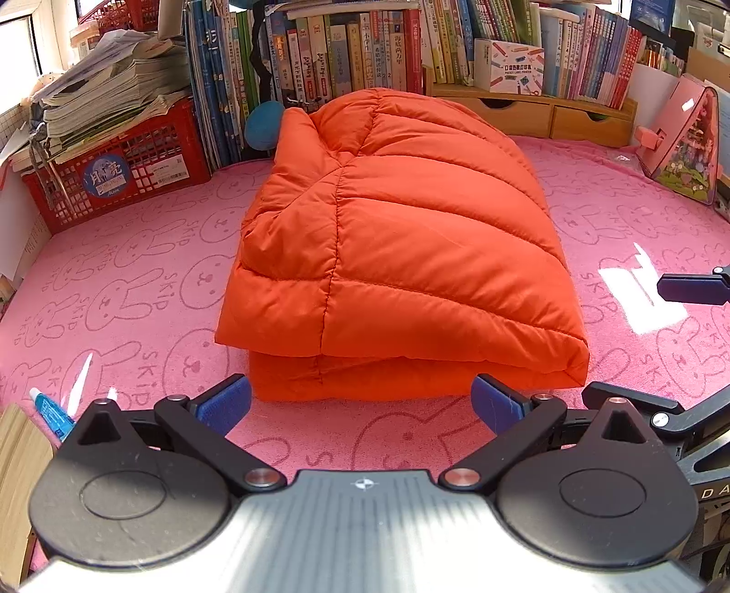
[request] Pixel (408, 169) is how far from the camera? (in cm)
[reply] 21.0 centimetres
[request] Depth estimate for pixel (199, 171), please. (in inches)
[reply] 17.8 inches
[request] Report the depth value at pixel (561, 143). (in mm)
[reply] 504 millimetres
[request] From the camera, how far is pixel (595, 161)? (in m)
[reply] 0.470 metres
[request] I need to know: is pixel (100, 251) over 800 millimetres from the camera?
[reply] nope
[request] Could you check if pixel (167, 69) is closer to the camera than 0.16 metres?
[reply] nope
